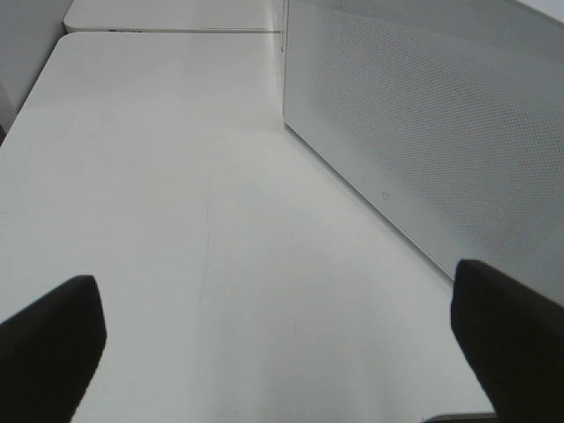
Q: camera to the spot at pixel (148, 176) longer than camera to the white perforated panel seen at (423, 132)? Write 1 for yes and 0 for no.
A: 1
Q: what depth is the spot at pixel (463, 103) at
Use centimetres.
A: Seen from the camera, the spot at pixel (463, 103) lies at a depth of 30.7 cm.
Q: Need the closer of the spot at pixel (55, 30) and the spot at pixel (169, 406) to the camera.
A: Of the spot at pixel (55, 30) and the spot at pixel (169, 406), the lower depth value goes to the spot at pixel (169, 406).
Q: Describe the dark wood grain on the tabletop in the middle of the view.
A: The tabletop has no dark wood grain; it is a plain, pale, smooth surface.
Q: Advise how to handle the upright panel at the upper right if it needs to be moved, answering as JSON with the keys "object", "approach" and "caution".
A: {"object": "upright panel at the upper right", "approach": "check that it is free to move, then grip it by an exposed edge", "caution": "move slowly and avoid pressing hard on its broad face"}
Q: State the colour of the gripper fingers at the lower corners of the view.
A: The gripper fingers are black.
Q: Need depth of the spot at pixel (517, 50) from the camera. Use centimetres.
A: From the lens, the spot at pixel (517, 50) is about 25.9 cm away.
